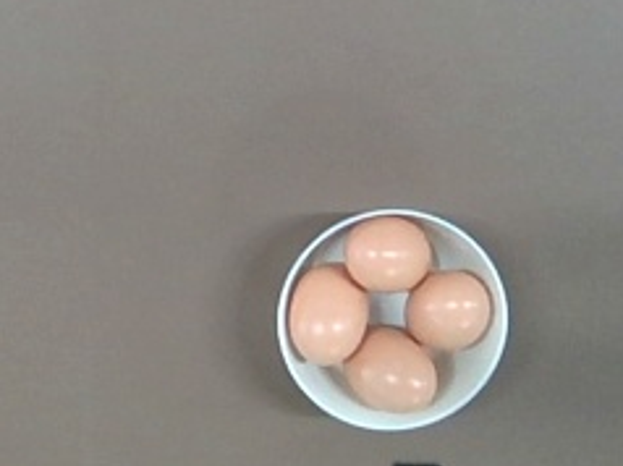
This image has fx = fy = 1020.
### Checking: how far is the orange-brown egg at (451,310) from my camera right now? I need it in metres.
0.518 m

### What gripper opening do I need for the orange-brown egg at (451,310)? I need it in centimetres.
4.2 cm

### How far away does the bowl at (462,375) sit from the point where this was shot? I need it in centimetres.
53.3 cm

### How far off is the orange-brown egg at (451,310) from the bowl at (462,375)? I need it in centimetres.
4.1 cm

